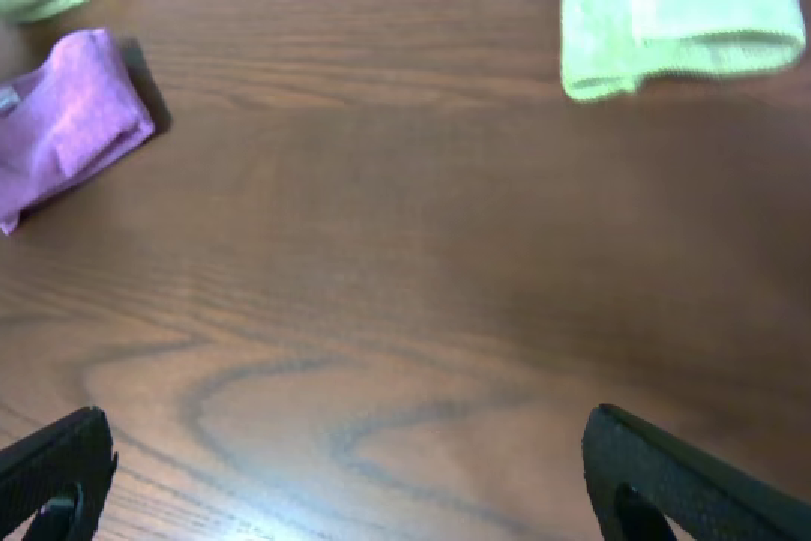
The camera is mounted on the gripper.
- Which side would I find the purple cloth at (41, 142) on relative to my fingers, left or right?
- Left.
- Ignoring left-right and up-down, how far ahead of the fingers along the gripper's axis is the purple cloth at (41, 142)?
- Roughly 0.320 m.
